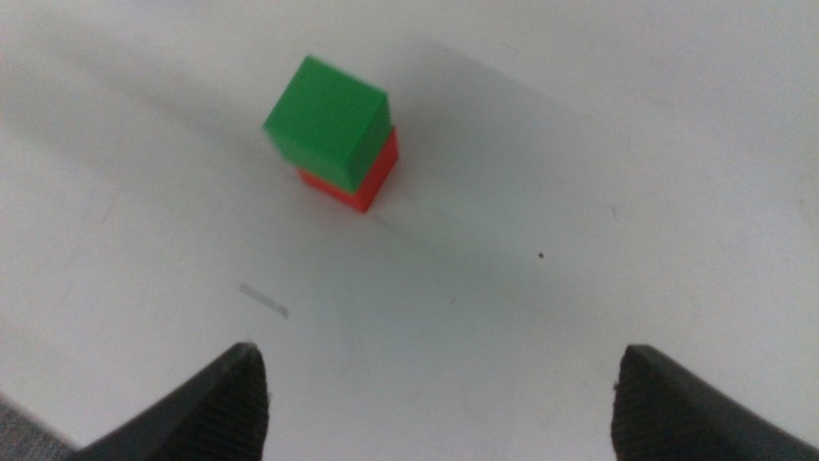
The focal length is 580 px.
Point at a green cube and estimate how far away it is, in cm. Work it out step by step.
Pixel: (328, 126)
Edges: (280, 99), (379, 148)
Apparent size = √((379 − 280)² + (148 − 99)²) = 110 px
Real size ≈ 6.3 cm
Depth = focal length × real size ÷ apparent size = 580 × 6.3 ÷ 110 = 33.2 cm
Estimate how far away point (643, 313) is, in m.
0.381
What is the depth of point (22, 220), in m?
0.415
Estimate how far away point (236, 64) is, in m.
0.435
